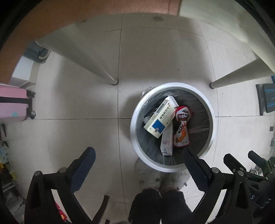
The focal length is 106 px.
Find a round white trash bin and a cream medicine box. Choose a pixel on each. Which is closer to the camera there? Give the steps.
Round white trash bin: pixel (136, 138), depth ~ 26.4 cm
Cream medicine box: pixel (161, 117), depth ~ 32.7 cm
Compare the depths: 26.4 < 32.7
Answer: round white trash bin
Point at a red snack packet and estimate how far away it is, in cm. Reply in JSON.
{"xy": [182, 127], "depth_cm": 36.9}
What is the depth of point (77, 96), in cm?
52.8
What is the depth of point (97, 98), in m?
0.523
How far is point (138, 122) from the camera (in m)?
0.285
